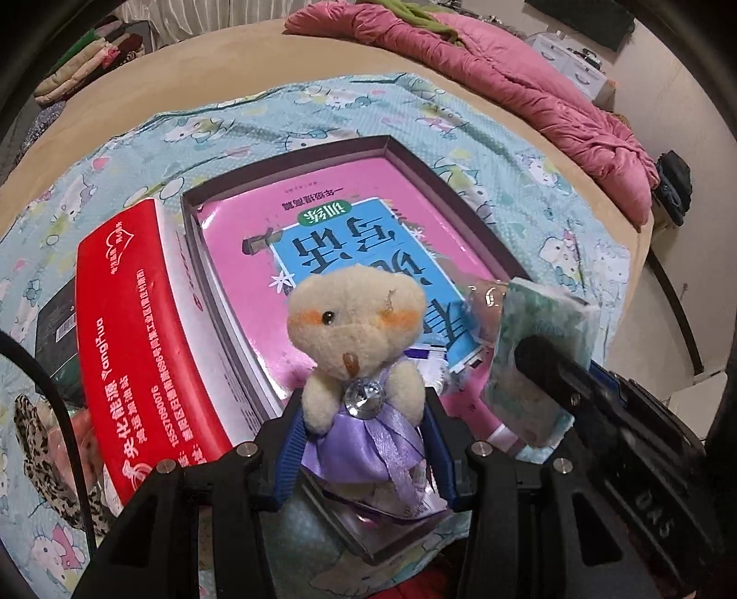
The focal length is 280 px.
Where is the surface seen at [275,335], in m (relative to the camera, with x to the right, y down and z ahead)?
(-0.061, 0.009, 0.185)

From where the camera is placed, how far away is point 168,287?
11.0 centimetres

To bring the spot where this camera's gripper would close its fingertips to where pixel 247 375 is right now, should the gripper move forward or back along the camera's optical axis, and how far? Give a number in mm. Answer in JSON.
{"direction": "forward", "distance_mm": 26}

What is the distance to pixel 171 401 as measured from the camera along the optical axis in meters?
0.089

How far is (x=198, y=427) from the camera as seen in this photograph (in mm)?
88

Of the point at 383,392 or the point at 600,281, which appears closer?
the point at 383,392

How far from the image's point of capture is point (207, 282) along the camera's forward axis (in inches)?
6.93

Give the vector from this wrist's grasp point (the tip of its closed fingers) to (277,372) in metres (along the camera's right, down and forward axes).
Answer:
(-0.057, -0.002, 0.045)

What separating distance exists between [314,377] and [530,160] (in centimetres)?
47.5

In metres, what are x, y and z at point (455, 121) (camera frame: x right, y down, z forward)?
(0.143, -0.319, 0.350)

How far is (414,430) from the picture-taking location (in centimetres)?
10.2

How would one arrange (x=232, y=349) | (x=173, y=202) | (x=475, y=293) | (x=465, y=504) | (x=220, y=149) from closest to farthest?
(x=465, y=504) < (x=232, y=349) < (x=475, y=293) < (x=173, y=202) < (x=220, y=149)

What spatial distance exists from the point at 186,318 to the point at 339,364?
75 millimetres

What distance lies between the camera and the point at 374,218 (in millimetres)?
241

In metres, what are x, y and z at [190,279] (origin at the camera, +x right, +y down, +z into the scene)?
(-0.102, -0.025, 0.140)

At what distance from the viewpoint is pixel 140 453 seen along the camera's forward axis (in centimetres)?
7.7

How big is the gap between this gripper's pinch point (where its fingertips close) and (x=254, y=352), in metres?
0.089

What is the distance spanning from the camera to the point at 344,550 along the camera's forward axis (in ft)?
0.455

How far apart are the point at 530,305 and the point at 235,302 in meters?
0.185

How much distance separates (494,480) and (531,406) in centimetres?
7.2

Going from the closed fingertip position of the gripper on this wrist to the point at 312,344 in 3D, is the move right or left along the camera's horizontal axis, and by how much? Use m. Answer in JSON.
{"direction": "left", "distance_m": 0.020}

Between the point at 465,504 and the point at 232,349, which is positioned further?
the point at 232,349

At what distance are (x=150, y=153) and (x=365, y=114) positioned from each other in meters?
0.315

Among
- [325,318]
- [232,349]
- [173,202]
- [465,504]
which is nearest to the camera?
[465,504]

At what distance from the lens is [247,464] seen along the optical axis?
6.9 cm

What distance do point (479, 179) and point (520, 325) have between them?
0.252m

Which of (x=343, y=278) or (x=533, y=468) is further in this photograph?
(x=343, y=278)
